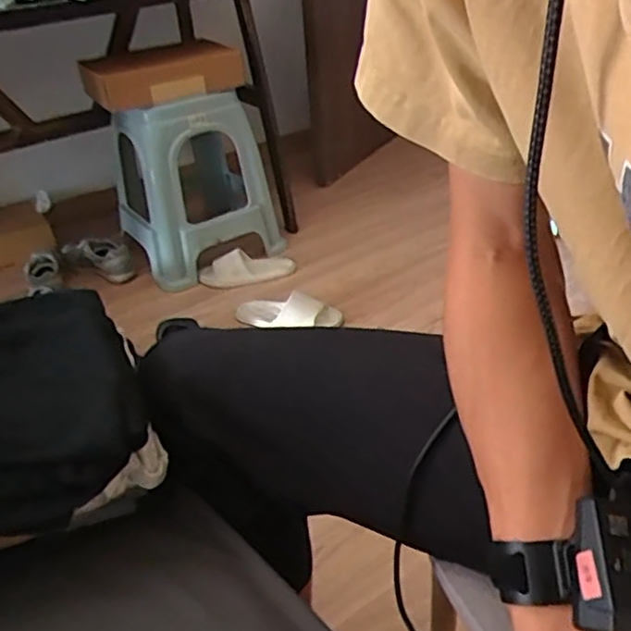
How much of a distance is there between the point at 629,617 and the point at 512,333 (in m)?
0.166

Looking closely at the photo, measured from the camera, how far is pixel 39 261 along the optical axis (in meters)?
1.658

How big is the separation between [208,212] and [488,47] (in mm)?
1689

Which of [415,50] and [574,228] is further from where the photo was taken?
[415,50]

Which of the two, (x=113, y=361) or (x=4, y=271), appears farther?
(x=4, y=271)

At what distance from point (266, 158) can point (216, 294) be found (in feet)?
1.325

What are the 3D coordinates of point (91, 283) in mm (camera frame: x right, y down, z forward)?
(-614, -87, 1751)

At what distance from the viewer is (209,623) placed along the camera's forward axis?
0.496m

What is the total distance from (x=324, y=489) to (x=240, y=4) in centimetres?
138.1

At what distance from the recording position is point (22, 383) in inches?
23.14

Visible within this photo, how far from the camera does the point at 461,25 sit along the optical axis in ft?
0.988

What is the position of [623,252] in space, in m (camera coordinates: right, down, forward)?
(0.137, -0.028, 0.285)

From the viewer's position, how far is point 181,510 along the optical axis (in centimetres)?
57.8

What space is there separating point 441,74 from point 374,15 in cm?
5.3

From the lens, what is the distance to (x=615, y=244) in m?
0.286

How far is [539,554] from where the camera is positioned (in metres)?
0.374

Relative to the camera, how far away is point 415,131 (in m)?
0.382

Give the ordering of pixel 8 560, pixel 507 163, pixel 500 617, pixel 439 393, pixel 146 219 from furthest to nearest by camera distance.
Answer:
pixel 146 219
pixel 439 393
pixel 8 560
pixel 500 617
pixel 507 163

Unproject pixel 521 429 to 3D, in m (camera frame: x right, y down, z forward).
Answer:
(0.127, 0.070, 0.394)

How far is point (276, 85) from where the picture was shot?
1.766 m

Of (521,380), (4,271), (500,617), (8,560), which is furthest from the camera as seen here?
(4,271)

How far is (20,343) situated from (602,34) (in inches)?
22.59

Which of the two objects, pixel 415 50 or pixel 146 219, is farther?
pixel 146 219
